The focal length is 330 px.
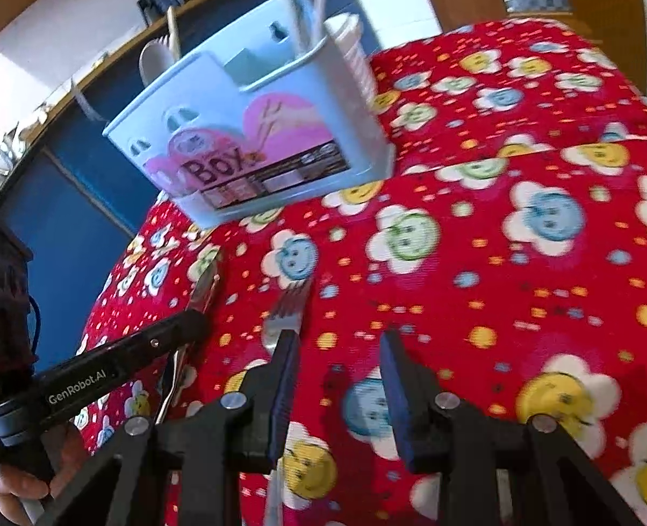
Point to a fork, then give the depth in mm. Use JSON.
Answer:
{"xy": [282, 317], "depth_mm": 173}

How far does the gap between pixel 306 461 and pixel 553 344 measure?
115mm

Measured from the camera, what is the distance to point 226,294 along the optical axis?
21.8cm

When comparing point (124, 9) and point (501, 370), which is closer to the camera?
point (501, 370)

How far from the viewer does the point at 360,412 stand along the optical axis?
0.425ft

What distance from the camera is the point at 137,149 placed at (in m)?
0.219

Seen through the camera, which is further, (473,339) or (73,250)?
(73,250)

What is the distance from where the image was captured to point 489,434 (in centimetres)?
6.3

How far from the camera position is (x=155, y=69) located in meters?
0.200

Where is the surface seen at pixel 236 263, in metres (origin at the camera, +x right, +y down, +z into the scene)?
(-0.060, 0.001, 0.224)

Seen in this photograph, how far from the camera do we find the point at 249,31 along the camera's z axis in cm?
18.3

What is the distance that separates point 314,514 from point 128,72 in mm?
771

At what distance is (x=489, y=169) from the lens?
0.508ft

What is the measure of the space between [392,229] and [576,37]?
29.8cm

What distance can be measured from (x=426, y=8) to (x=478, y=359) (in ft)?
4.547

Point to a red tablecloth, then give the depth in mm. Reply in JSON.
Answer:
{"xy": [551, 259], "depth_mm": 120}

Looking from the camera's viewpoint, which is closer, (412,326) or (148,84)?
(412,326)

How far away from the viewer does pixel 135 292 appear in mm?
286

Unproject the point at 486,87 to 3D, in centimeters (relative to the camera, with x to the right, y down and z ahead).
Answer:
(13.6, -14.8, 22.6)
